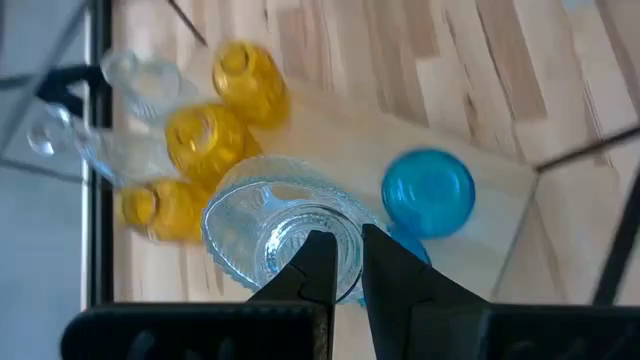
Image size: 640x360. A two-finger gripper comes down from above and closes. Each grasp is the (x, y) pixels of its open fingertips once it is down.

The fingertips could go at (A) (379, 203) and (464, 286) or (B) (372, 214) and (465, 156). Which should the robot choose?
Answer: B

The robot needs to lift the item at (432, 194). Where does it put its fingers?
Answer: [[387, 154], [464, 239]]

